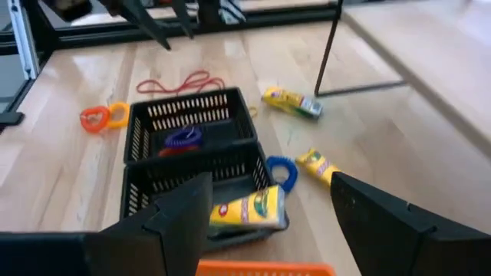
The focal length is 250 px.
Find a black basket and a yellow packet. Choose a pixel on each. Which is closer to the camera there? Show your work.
Black basket: pixel (212, 110), depth ≈ 38.1 cm
Yellow packet: pixel (312, 161), depth ≈ 30.9 cm
Depths: 30.9 < 38.1
Closer to the camera: yellow packet
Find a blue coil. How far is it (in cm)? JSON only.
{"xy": [277, 161], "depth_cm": 33.6}
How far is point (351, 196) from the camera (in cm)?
8.8
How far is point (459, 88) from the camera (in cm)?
21.0
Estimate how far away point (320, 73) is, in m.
0.402
